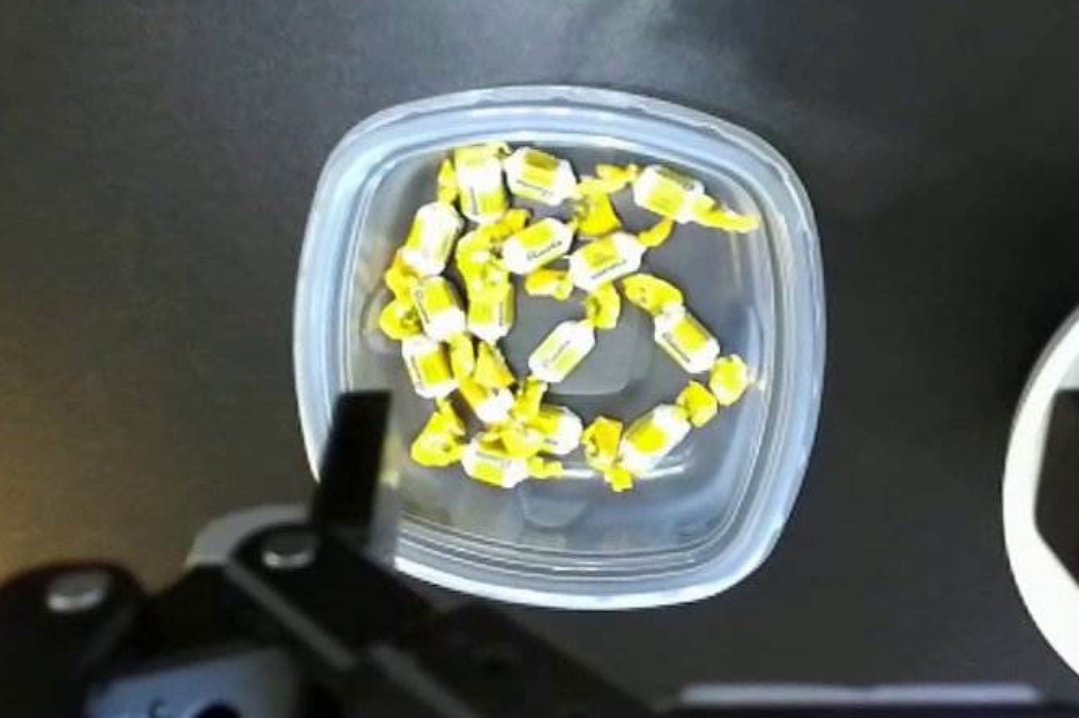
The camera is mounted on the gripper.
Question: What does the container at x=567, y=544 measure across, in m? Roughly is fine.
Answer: I'd say 0.18 meters.

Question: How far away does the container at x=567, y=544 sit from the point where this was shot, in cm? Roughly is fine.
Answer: I'd say 45 centimeters.

